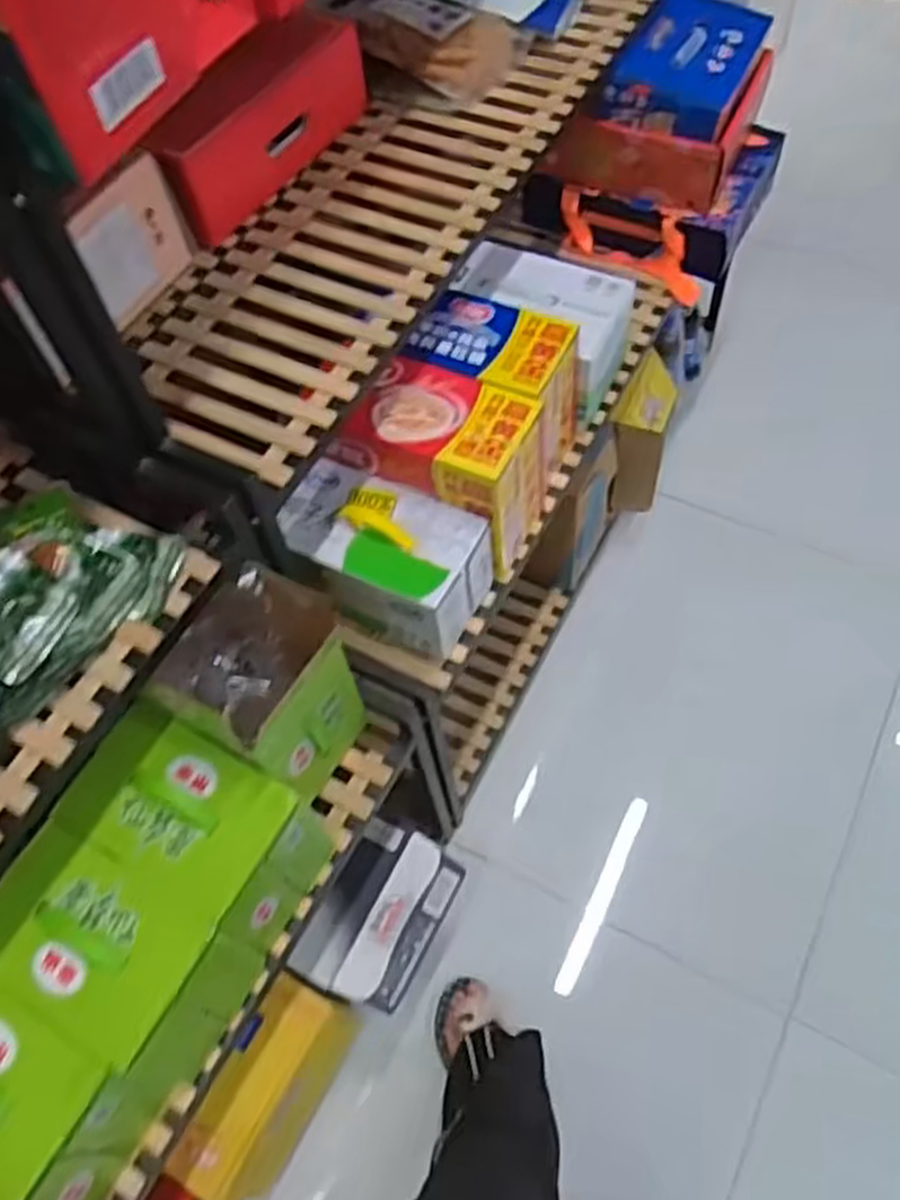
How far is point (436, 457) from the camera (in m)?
1.056
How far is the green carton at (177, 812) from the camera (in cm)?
92.9
